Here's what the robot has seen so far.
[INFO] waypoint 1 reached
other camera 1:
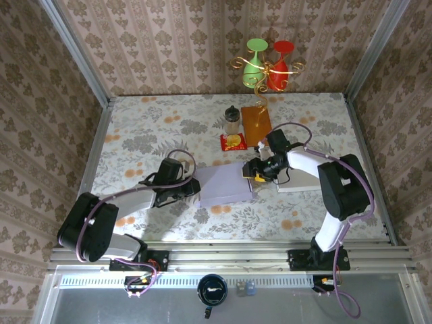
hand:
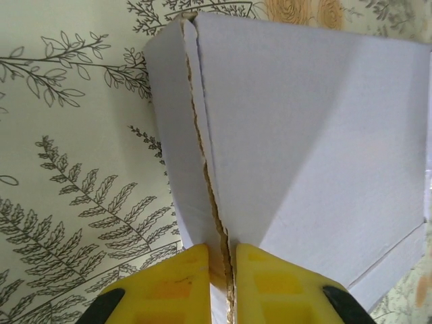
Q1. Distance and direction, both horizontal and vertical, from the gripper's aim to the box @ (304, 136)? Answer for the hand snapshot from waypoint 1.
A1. 3.4 centimetres to the right, then 3.4 centimetres up.

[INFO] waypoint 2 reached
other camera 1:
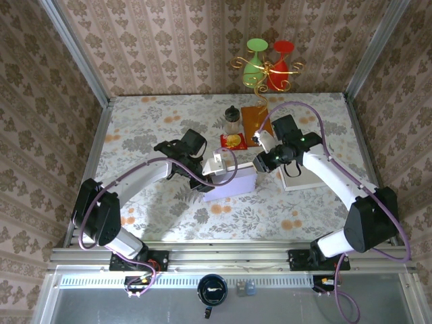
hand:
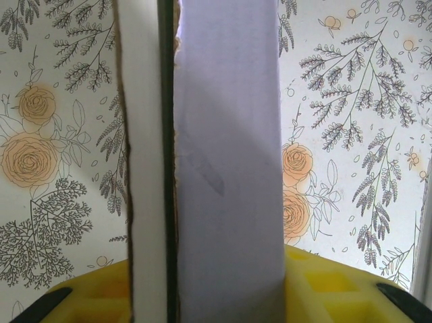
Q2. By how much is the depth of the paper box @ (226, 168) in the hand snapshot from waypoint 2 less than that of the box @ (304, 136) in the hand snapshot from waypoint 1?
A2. 4.5 centimetres.

